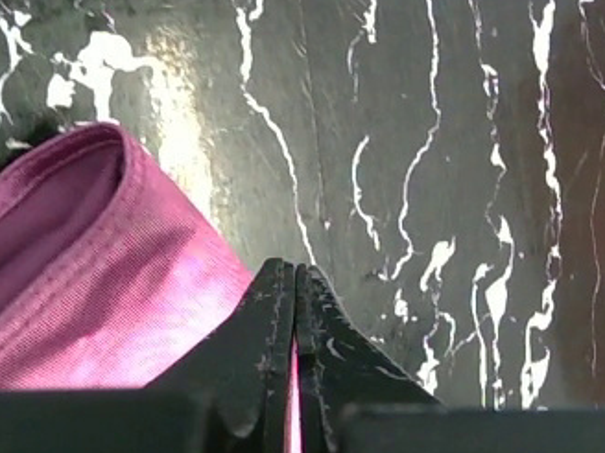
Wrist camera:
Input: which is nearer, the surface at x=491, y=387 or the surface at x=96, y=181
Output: surface at x=96, y=181
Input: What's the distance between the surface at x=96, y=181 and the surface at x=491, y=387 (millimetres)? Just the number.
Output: 222
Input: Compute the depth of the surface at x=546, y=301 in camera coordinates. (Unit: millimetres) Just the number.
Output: 335
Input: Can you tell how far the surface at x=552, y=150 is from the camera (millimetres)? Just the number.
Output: 310
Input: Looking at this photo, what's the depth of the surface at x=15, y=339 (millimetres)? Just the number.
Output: 138
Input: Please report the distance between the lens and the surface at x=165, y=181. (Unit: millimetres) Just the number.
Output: 159
